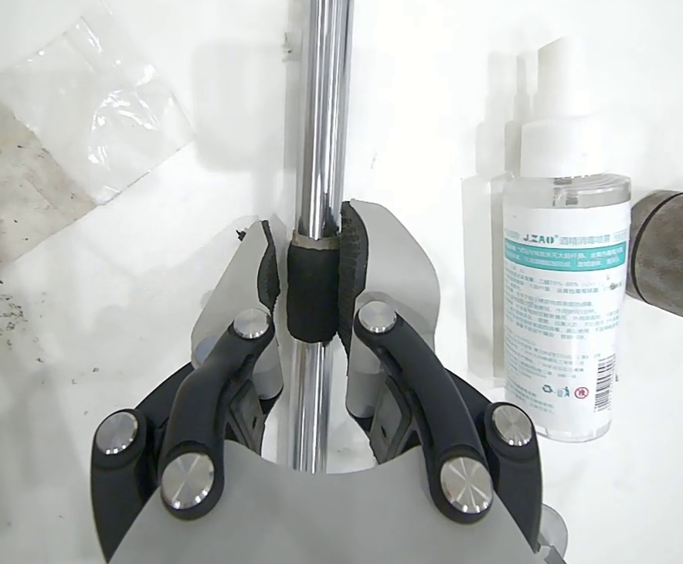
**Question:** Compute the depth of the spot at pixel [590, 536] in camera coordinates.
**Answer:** Approx. 223 millimeters.

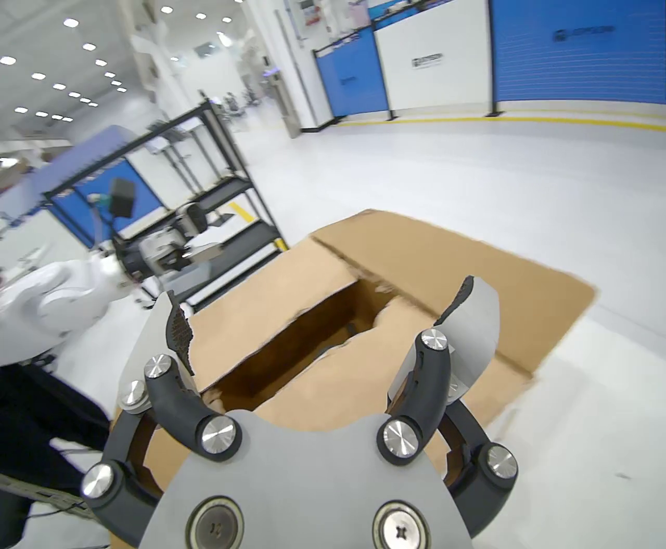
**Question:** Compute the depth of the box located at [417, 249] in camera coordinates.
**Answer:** Approx. 295 millimeters.

